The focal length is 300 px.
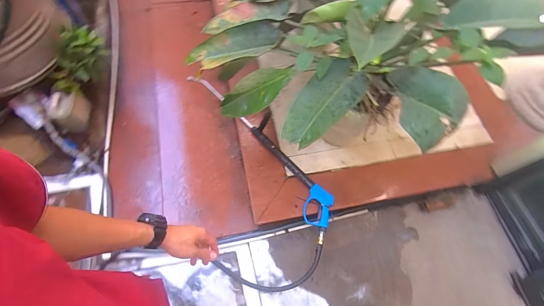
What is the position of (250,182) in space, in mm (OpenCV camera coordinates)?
(-107, 147, 1493)

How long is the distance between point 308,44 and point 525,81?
155.3 cm

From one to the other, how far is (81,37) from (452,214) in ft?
6.521

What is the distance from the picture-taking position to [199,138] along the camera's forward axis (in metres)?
1.625

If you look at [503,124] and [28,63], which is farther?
[503,124]

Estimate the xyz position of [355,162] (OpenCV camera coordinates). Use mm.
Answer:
(432, 47, 1544)

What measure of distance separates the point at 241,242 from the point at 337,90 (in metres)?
0.896

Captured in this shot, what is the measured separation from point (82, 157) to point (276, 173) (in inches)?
39.94

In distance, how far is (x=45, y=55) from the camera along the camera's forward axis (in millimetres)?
1421

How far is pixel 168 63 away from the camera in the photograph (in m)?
1.684

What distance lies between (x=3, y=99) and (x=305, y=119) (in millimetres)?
1547

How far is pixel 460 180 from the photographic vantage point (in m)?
1.516

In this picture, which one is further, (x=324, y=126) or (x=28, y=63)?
(x=28, y=63)

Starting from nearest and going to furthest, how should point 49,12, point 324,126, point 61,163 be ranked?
point 324,126, point 49,12, point 61,163

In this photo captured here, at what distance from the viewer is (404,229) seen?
152.6 centimetres

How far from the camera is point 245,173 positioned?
1534 mm

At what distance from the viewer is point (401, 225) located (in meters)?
1.531

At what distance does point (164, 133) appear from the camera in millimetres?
1624

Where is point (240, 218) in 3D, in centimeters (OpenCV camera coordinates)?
(-15.6, 31.9, 145.4)

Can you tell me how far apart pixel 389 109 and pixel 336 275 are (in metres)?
0.805

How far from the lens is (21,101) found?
1.480m

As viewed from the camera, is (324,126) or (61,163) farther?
(61,163)

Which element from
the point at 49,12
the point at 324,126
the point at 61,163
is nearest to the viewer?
the point at 324,126
